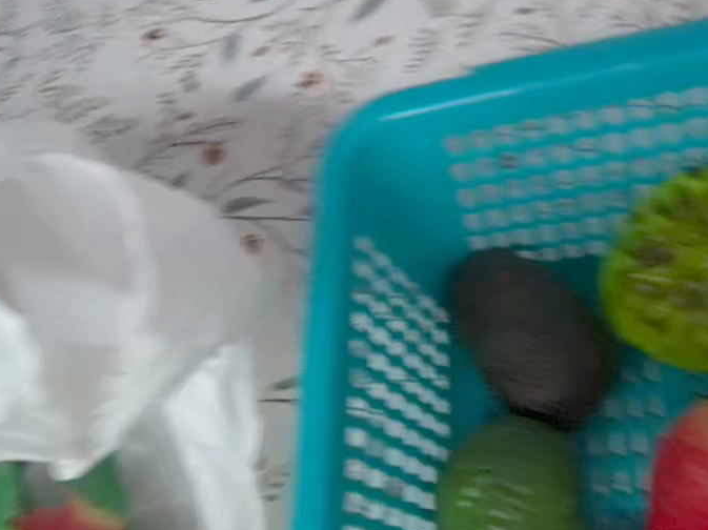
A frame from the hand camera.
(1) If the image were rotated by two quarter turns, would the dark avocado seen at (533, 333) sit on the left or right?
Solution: Left.
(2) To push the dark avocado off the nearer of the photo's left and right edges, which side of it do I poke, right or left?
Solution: Left.
